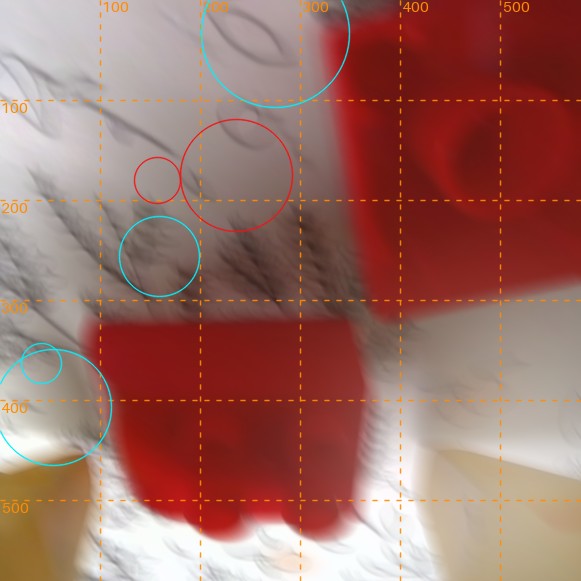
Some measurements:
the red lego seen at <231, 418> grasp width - 4.1 cm
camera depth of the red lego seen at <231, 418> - 7.2 cm
